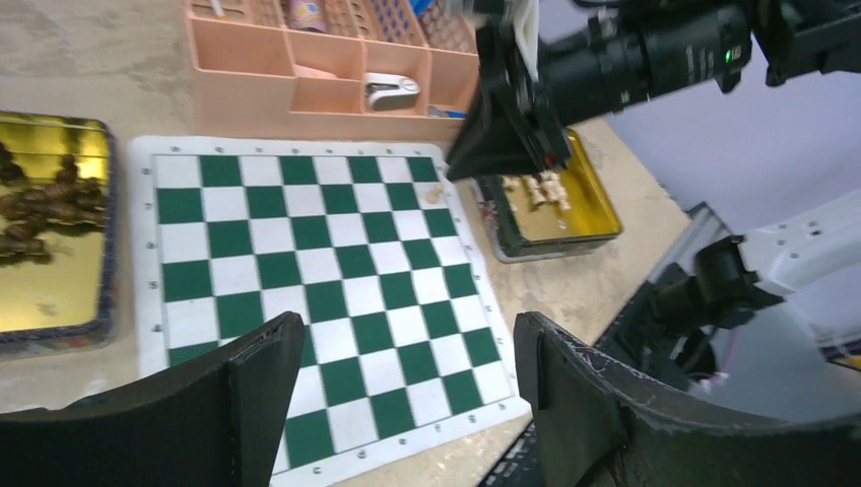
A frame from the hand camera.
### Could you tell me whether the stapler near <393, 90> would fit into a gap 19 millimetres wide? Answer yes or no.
no

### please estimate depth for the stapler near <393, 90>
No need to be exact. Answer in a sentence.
I'd say 494 millimetres.

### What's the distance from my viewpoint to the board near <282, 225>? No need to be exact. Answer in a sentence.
It's roughly 420 millimetres from the lens.

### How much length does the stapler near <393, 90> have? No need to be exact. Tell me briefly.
63 millimetres end to end.

